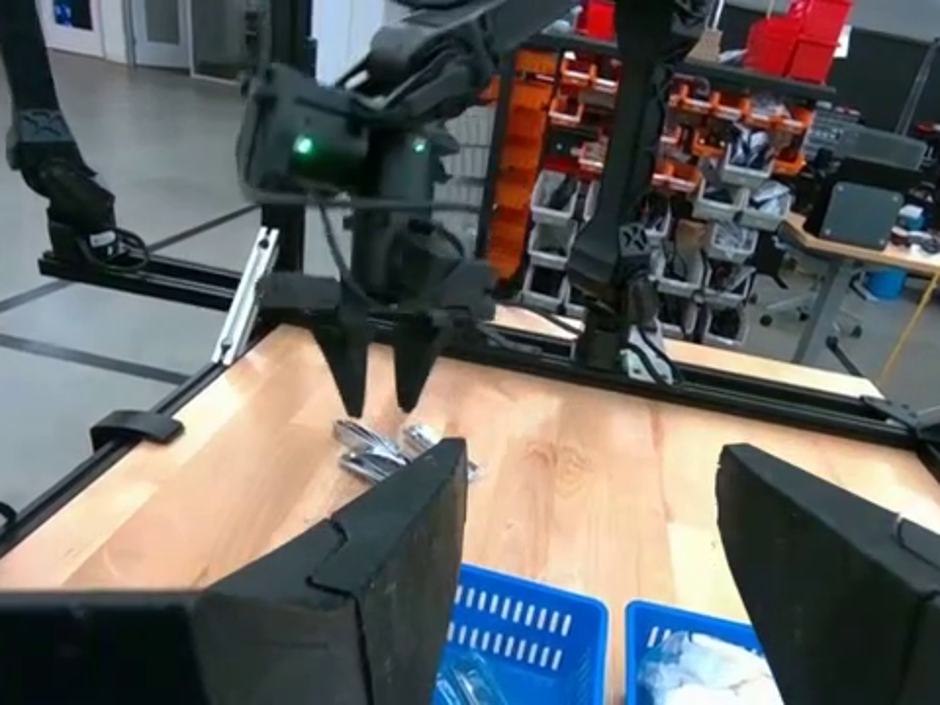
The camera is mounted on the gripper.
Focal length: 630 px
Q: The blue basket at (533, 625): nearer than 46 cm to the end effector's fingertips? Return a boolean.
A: true
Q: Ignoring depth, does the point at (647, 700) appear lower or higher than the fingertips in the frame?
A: lower
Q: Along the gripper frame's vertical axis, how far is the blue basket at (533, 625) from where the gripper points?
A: down 21.3 cm
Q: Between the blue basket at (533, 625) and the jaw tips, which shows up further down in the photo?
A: the blue basket at (533, 625)
